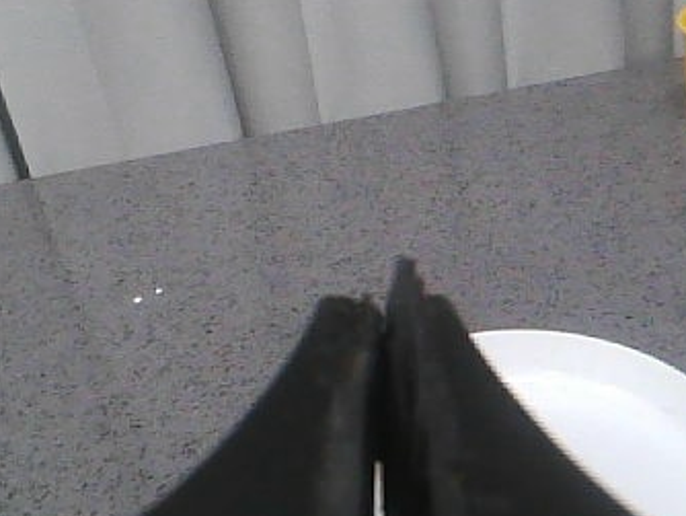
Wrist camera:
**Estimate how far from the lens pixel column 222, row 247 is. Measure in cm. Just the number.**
59.4

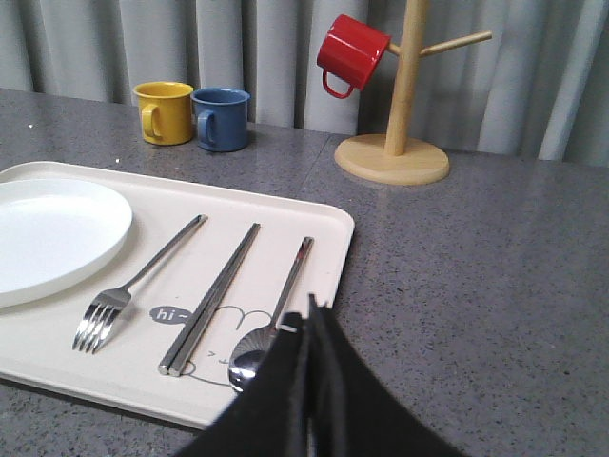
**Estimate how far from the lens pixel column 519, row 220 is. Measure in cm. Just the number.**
49.8

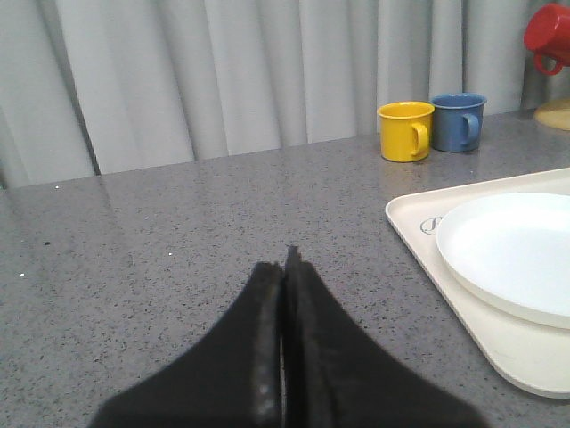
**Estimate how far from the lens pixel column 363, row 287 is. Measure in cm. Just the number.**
38.5

